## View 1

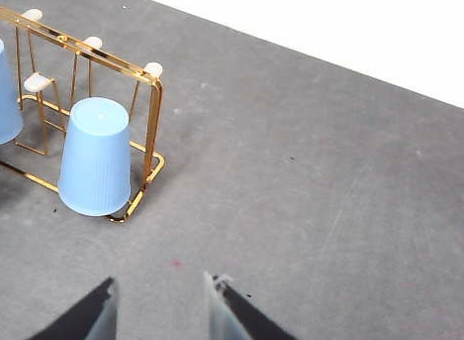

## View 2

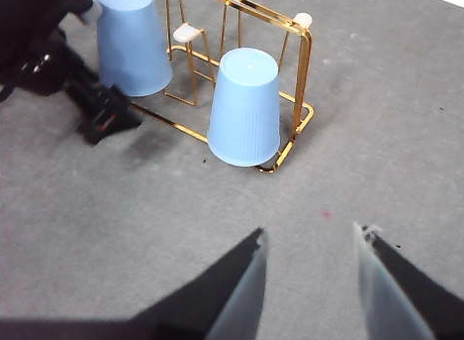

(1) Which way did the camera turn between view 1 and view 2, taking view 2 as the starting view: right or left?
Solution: right
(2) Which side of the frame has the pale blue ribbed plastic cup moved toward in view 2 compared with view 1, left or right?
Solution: right
